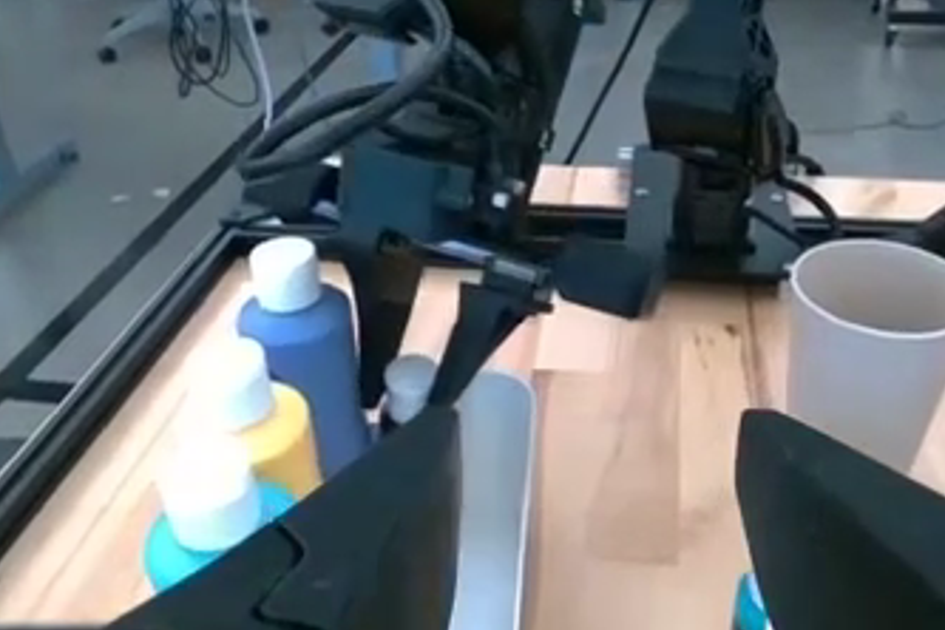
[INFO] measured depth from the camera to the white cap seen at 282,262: 0.380 metres
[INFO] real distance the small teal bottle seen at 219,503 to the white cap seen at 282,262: 0.130 metres
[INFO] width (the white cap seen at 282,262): 0.030 metres
